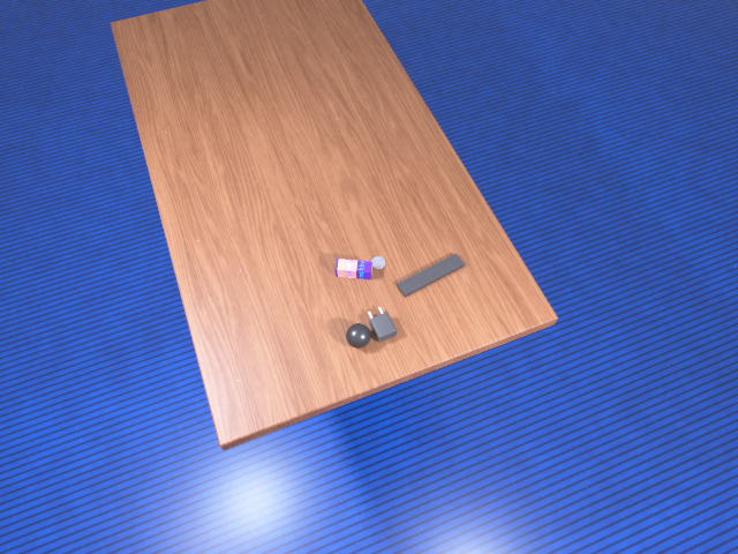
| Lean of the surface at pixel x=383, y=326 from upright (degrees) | 90° |
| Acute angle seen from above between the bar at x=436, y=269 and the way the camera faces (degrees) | 60° |
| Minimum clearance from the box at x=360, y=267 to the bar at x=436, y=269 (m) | 0.046 m |
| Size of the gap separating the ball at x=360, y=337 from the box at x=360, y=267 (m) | 0.095 m |
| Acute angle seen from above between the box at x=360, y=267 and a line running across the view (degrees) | 6° |
